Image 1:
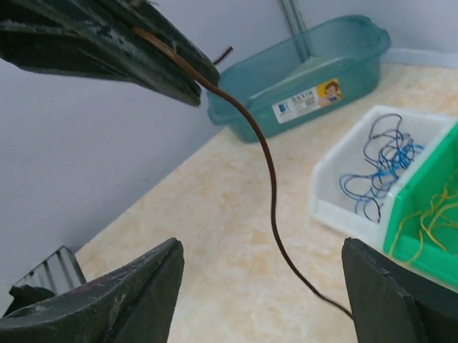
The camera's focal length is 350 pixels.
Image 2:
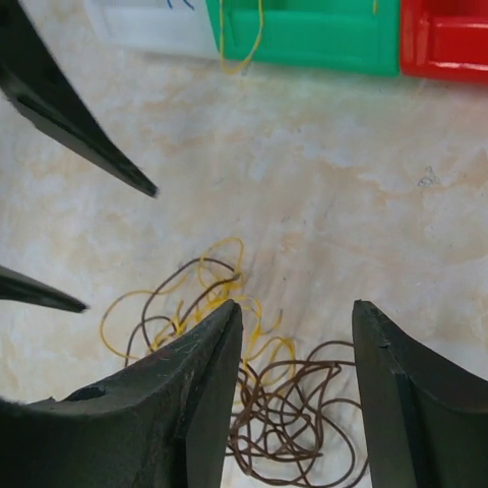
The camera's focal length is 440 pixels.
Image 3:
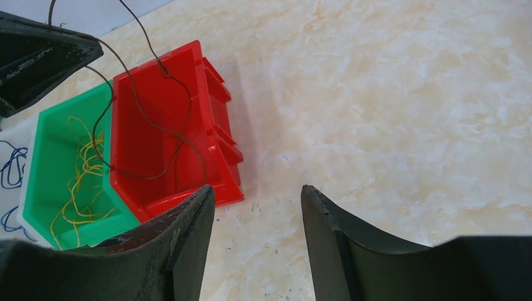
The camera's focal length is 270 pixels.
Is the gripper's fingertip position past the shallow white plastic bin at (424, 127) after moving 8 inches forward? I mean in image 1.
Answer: no
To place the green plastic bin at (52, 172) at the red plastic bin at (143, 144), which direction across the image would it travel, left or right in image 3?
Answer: right
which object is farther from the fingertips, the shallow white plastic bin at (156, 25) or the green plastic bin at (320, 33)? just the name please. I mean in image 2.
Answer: the shallow white plastic bin
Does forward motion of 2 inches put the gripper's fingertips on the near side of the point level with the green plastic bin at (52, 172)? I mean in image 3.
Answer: yes
